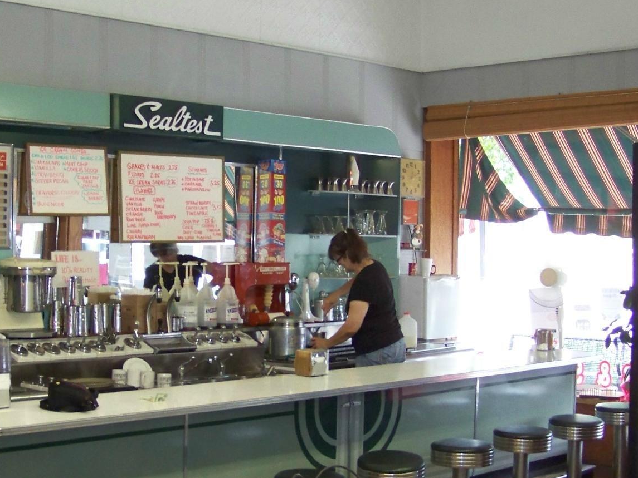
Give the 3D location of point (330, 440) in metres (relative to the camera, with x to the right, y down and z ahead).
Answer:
(0.06, 1.09, 5.86)

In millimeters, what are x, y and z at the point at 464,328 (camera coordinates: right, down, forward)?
(1269, 784, 9506)

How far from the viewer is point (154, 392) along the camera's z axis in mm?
5293

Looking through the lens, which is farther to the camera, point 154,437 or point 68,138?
point 68,138

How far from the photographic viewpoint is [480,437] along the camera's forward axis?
6877mm

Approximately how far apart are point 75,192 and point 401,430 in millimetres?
2543

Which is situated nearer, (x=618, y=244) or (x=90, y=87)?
(x=90, y=87)

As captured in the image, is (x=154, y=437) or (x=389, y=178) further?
(x=389, y=178)

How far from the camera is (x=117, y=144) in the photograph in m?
7.32

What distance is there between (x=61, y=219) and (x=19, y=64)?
100 cm

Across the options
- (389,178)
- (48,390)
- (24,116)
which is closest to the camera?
(48,390)

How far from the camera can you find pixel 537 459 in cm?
753

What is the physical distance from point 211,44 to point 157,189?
1237mm

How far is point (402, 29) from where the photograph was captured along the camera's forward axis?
31.1ft

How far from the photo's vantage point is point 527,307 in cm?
1003

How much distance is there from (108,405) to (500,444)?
8.48ft

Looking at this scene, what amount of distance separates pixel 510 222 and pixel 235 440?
187 inches

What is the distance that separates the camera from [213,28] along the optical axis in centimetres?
793

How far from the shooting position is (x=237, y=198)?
8.01 metres

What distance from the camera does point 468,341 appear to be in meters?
9.51

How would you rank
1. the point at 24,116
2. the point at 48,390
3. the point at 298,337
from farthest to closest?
the point at 298,337 > the point at 24,116 > the point at 48,390

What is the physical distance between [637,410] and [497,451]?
4.87ft

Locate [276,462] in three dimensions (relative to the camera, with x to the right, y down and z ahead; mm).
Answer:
(-220, 1161, 5603)
